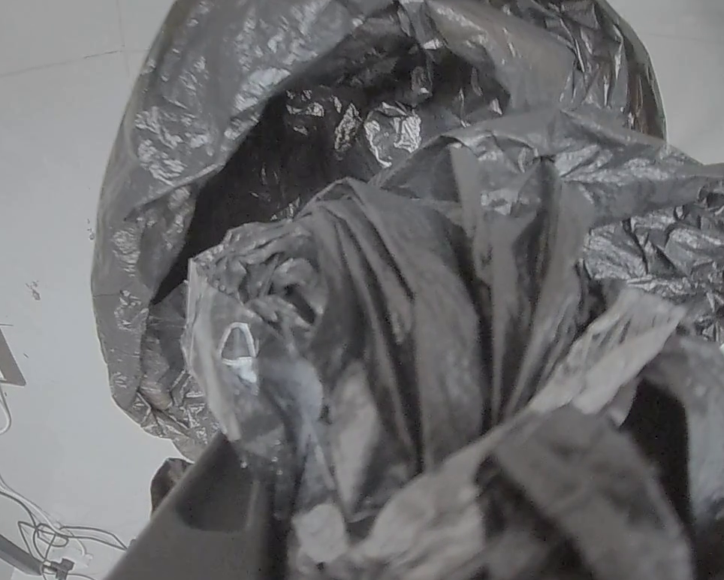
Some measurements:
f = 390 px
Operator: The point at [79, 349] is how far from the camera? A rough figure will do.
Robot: I'd say 17 in.
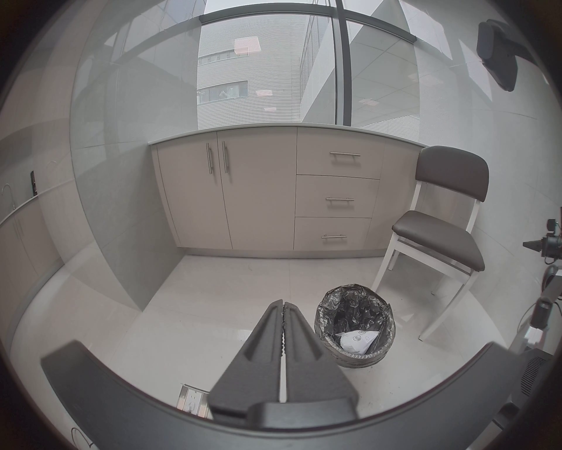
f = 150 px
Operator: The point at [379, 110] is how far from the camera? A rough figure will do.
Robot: I'd say 35 in.
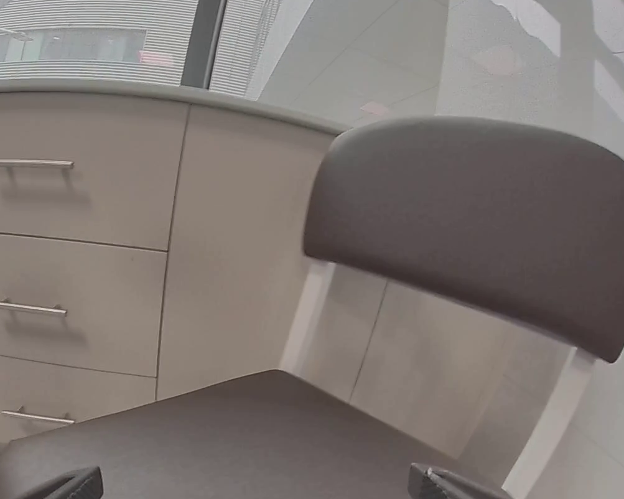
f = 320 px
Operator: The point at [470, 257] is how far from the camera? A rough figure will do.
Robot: I'd say 13 in.
